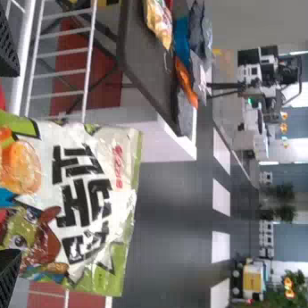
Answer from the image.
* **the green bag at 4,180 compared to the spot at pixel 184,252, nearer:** green bag at 4,180
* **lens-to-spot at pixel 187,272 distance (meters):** 4.28
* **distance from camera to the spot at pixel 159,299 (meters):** 3.50
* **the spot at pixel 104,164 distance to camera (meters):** 0.32
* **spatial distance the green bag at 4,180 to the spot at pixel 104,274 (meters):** 0.12
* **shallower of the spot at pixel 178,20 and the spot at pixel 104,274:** spot at pixel 104,274
